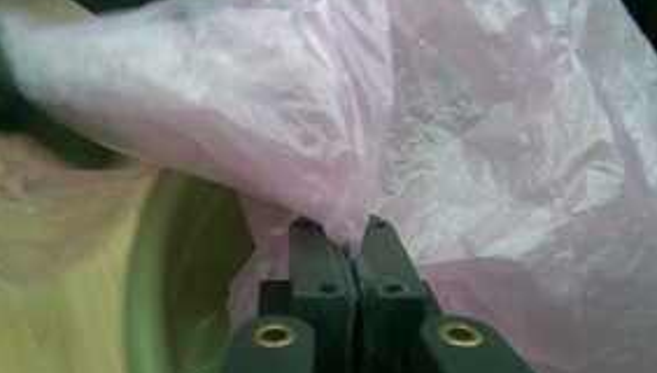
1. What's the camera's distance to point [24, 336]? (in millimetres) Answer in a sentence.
The distance between the lens and point [24, 336] is 280 mm.
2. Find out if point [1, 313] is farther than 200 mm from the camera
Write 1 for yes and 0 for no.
1
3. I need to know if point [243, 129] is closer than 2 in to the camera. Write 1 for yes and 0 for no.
0
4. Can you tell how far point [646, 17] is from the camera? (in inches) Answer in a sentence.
Looking through the camera, point [646, 17] is about 66.6 in away.
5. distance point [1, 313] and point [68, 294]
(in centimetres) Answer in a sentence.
The estimated distance from point [68, 294] to point [1, 313] is 3.8 cm.
